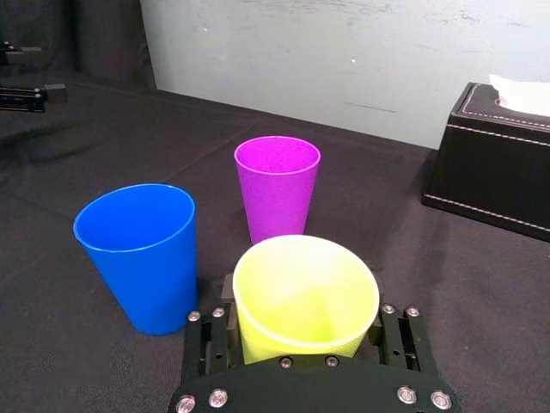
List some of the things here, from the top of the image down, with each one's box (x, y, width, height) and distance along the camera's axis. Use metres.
1. black tissue box: [422, 83, 128, 158]; 0.290 m
2. purple cup: [235, 136, 86, 107]; 0.226 m
3. blue cup: [73, 184, 125, 151]; 0.225 m

